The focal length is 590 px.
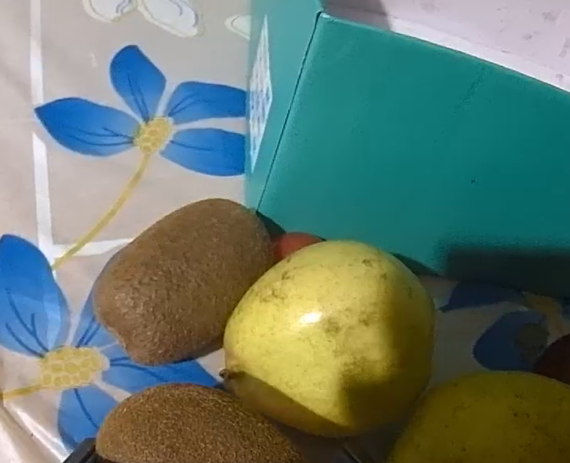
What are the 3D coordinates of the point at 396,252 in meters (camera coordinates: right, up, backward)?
(0.046, -0.008, -0.238)

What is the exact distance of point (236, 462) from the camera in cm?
12.1

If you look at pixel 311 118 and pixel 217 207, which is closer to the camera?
pixel 311 118

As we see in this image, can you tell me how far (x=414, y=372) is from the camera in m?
0.17

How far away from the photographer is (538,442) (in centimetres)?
15.2

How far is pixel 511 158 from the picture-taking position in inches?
7.52

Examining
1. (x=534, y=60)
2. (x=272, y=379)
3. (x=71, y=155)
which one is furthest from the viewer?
(x=534, y=60)

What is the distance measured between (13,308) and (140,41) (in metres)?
0.17

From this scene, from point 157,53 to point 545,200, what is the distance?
0.20 meters

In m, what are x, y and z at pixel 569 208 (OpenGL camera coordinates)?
(0.111, 0.012, -0.210)

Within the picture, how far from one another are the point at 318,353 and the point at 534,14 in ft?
1.06

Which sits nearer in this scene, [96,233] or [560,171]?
[560,171]

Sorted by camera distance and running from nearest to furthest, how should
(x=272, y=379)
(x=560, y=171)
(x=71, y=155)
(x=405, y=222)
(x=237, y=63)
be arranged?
(x=272, y=379) < (x=560, y=171) < (x=405, y=222) < (x=71, y=155) < (x=237, y=63)

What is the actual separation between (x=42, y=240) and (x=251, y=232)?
0.08 meters

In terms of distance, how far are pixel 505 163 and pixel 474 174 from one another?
12mm

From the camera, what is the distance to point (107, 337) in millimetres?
201

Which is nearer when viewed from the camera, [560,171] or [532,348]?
[560,171]

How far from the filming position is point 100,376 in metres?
0.19

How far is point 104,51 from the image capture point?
0.950 ft

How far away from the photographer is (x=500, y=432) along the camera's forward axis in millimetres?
155

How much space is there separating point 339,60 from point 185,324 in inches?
3.64

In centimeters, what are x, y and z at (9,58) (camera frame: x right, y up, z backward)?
(-13.9, 9.4, -27.3)

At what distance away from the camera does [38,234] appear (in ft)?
0.71
